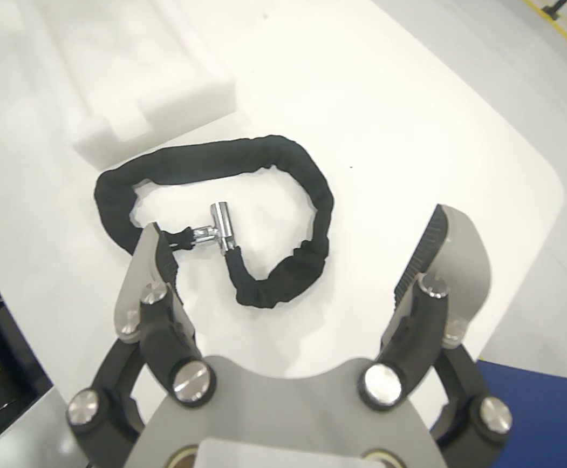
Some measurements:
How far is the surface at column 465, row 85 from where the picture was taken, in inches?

13.7

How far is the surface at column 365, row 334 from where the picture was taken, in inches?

10.0

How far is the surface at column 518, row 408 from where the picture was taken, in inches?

14.5

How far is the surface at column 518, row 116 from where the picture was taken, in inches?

50.2

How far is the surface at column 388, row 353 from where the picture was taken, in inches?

2.9

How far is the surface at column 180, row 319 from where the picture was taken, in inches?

3.5

